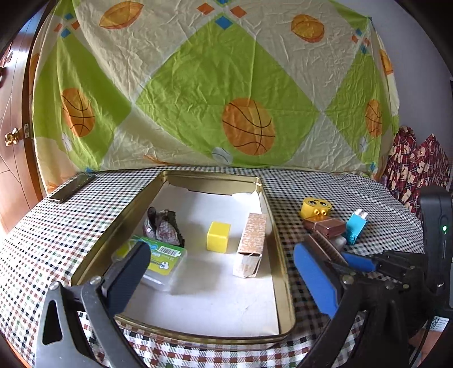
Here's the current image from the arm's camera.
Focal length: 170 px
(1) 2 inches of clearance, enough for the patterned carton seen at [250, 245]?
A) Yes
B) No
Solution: A)
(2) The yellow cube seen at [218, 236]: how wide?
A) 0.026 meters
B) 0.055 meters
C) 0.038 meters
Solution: A)
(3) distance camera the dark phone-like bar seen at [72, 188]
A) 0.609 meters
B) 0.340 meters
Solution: B)
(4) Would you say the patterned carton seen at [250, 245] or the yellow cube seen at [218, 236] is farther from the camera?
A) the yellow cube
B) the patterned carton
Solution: A)
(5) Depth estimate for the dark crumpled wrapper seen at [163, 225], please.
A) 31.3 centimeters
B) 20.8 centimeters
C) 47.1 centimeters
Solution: B)
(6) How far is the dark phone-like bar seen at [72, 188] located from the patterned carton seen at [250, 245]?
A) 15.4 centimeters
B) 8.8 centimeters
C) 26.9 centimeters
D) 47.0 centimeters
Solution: D)
